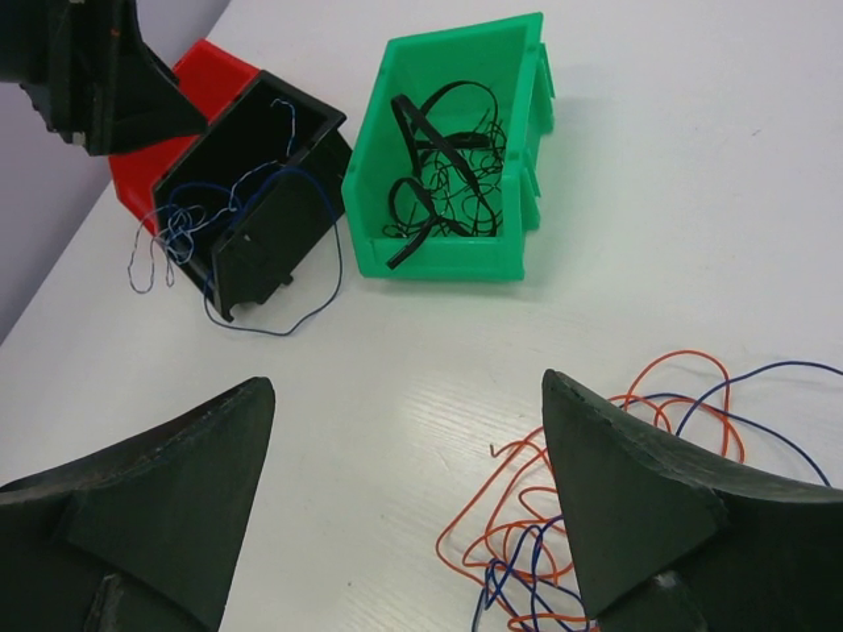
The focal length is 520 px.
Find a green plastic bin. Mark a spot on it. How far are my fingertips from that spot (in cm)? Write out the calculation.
Where the fingertips would meet: at (406, 386), depth: about 14.9 cm
Green plastic bin: at (502, 55), depth: about 37.3 cm
Ahead = object depth - fingertip depth = 37.3 - 14.9 = 22.4 cm
Right of the fingertips: about 6.1 cm
Down from the fingertips: about -20.9 cm
Straight-line distance = sqrt(ahead^2 + right^2 + down^2) = sqrt(22.4^2 + 6.1^2 + (-20.9)^2) = 31.2 cm
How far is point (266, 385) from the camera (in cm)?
14.2
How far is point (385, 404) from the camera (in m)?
0.360
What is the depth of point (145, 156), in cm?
51.9
